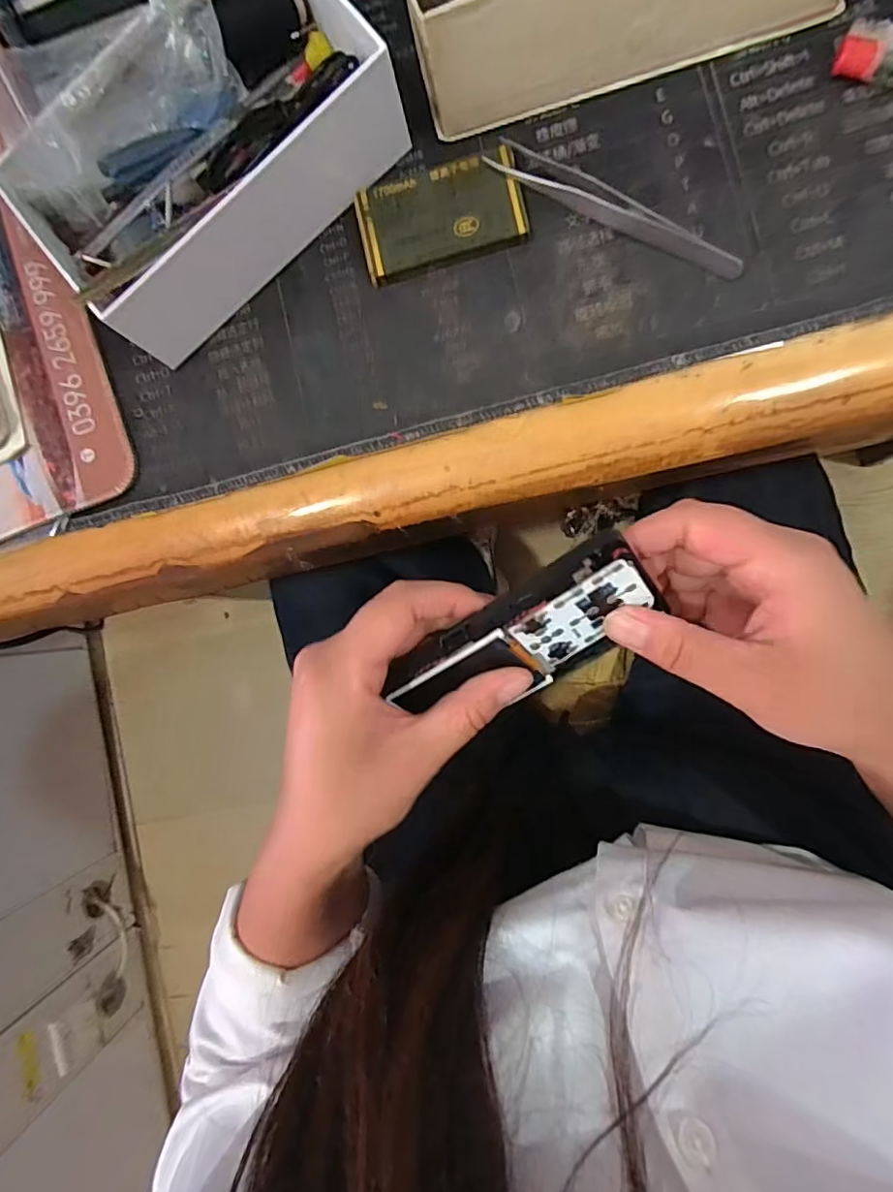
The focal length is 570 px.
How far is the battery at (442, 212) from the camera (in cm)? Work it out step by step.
Opposite edges: (360, 238), (520, 188)
Physical size across the view ≈ 8.2 cm
Size in pixels = √((520 - 360)² + (238 - 188)²) = 168 px
Distance from the camera = focal length · physical size / size in pixels = 570 · 8.2 / 168 = 27.8 cm
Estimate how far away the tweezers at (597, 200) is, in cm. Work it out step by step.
Opposite edges: (483, 154), (735, 280)
Physical size across the view ≈ 13.2 cm
Size in pixels = √((735 - 483)² + (280 - 154)²) = 282 px
Distance from the camera = focal length · physical size / size in pixels = 570 · 13.2 / 282 = 26.7 cm
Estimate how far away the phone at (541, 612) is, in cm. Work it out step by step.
Opposite edges: (406, 712), (642, 567)
Physical size across the view ≈ 11.7 cm
Size in pixels = √((642 - 406)² + (712 - 567)²) = 277 px
Distance from the camera = focal length · physical size / size in pixels = 570 · 11.7 / 277 = 24.1 cm
